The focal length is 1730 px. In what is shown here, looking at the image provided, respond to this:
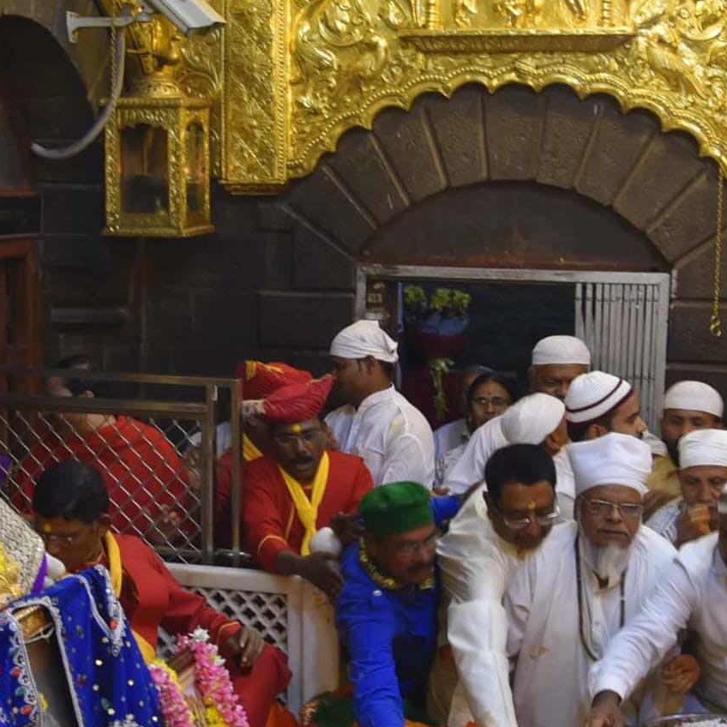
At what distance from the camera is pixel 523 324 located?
808 cm

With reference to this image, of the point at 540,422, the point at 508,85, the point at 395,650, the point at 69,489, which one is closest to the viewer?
the point at 69,489

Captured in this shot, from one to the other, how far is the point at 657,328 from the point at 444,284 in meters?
0.98

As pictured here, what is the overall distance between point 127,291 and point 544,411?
2.63 metres

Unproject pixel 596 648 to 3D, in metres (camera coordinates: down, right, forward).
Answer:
(0.84, 0.68, 5.18)

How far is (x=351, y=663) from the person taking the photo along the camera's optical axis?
194 inches

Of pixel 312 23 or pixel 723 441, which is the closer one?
pixel 723 441

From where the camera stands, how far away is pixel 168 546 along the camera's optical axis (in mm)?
5751

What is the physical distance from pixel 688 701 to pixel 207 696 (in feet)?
5.04

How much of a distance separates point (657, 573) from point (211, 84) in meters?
3.86

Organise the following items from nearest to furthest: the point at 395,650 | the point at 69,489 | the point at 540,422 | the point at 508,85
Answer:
the point at 69,489, the point at 395,650, the point at 540,422, the point at 508,85

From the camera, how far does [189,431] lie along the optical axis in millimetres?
7176

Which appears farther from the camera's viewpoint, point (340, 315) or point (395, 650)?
point (340, 315)

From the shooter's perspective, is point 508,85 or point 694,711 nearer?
point 694,711

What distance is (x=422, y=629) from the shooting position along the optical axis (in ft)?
17.3

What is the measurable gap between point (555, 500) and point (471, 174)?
2667 mm

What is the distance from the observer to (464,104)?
26.3 feet

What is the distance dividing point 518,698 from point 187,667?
3.60 feet

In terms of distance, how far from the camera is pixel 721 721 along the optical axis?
4968 millimetres

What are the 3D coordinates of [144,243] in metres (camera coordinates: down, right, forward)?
(-0.57, -1.04, 8.20)

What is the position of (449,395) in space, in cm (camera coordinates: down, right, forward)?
(15, 40, 821)

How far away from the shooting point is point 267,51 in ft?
26.5

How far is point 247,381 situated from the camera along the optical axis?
626cm
